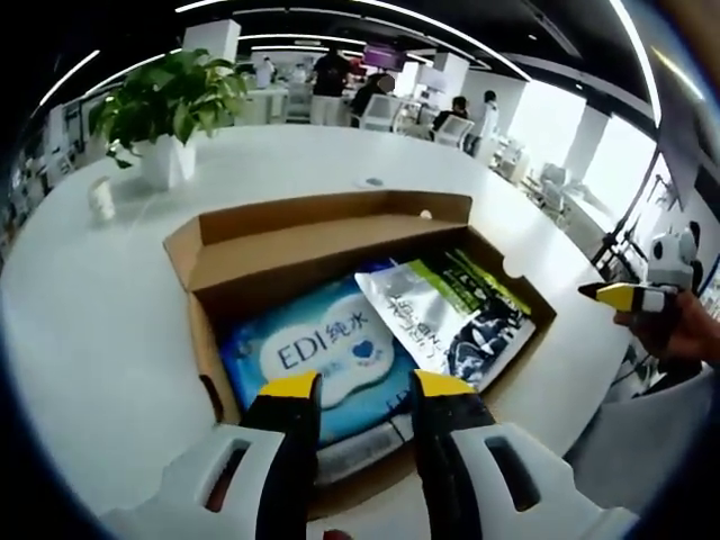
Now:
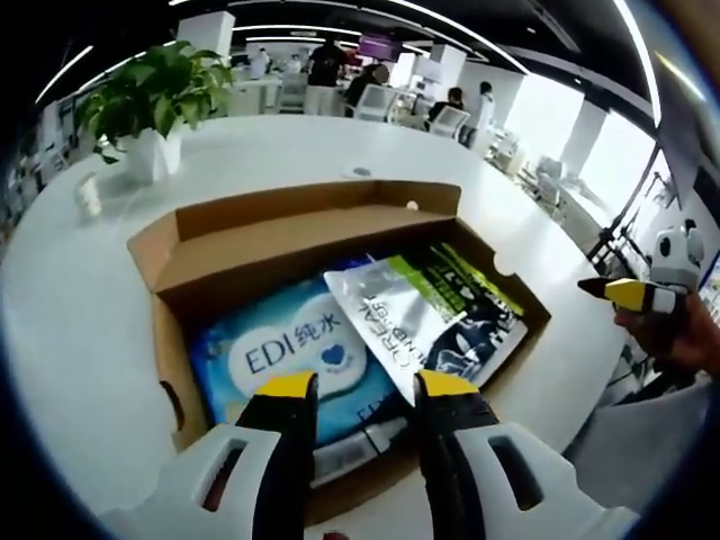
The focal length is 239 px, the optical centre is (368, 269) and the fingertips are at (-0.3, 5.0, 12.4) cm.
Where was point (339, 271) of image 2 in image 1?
[367, 273]
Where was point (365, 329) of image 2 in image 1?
[394, 324]
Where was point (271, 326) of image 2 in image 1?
[302, 325]
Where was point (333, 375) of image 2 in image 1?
[363, 367]
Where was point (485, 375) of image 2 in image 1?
[498, 367]
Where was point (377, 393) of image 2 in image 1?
[404, 383]
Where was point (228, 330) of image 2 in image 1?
[259, 329]
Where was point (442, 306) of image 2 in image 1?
[459, 305]
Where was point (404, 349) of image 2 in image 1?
[428, 342]
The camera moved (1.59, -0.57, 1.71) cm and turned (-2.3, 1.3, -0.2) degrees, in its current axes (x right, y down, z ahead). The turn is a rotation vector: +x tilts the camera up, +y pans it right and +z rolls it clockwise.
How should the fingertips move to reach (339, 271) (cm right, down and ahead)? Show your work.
Match in image 1: (367, 273)
Lens distortion: small
Corrected for the turn = (367, 273) rotated by (2.3, -1.3, 0.2) degrees = (362, 263)
Shift in x = 362 - 339 = 23 px
Pixels from centre = 362 - 368 = -6 px
Depth = (focal length * move right - pixels from centre * move ahead) / shift = (239 * 1.59 - (-6) * 1.71) / 23 = (380.01 - (-10.26)) / 23 = 390.27 / 23 = 17.0 cm
Right of the camera = (x - centre x) * depth / focal length = (339 - 368) * 17.0 / 239 = -2.1 cm
Down from the camera = (y - centre y) * depth / focal length = (271 - 269) * 17.0 / 239 = 0.1 cm
From the fingertips = (right, down, depth) - fingertips = (-2.1, 0.1, 17.0) - (-0.3, 5.0, 12.4) = (-1.8, -4.9, 4.6) cm
Would closing now pinch that exact spot? no
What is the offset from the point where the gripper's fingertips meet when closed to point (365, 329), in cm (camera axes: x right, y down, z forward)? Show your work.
Match in image 1: (394, 324)
Lens distortion: too large to triangulate
Depth: about 14.6 cm
Right of the camera = (x - centre x) * depth / focal length = (365 - 368) * 14.6 / 239 = -0.2 cm
Down from the camera = (y - centre y) * depth / focal length = (329 - 269) * 14.6 / 239 = 3.7 cm
From the fingertips = (right, down, depth) - fingertips = (-0.2, 3.7, 14.6) - (-0.3, 5.0, 12.4) = (0.1, -1.3, 2.2) cm
Would closing now pinch that exact spot? no
